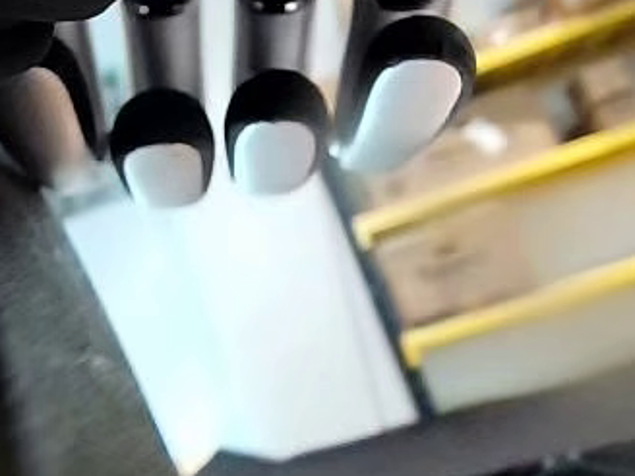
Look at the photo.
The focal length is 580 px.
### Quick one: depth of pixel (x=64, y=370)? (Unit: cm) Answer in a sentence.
Seen from the camera, pixel (x=64, y=370) lies at a depth of 7.1 centimeters.

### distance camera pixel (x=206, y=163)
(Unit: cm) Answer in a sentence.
Pixel (x=206, y=163) appears at a camera distance of 11.7 centimeters.

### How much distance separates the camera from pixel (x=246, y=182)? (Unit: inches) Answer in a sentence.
The z-distance from the camera to pixel (x=246, y=182) is 5.5 inches.

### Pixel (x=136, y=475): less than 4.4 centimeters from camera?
no

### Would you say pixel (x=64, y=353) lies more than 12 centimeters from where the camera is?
no

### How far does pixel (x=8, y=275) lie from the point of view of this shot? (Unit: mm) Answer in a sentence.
The camera sees pixel (x=8, y=275) at a depth of 77 millimeters.

